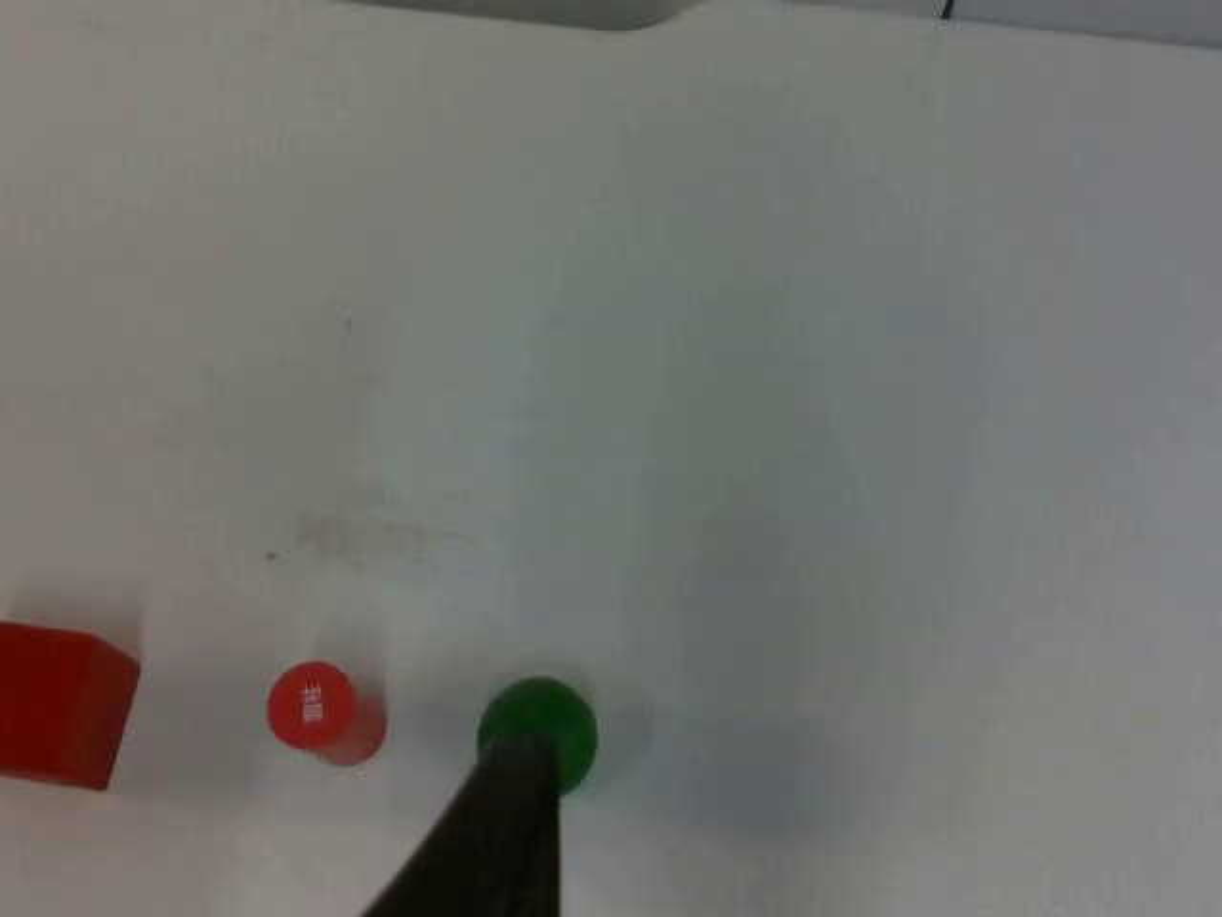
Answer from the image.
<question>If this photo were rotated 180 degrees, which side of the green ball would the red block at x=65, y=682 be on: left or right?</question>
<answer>right</answer>
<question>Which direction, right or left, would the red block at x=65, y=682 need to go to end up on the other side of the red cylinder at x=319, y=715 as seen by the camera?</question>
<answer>right</answer>
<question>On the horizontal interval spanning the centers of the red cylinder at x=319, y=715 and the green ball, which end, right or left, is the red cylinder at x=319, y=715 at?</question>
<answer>left</answer>
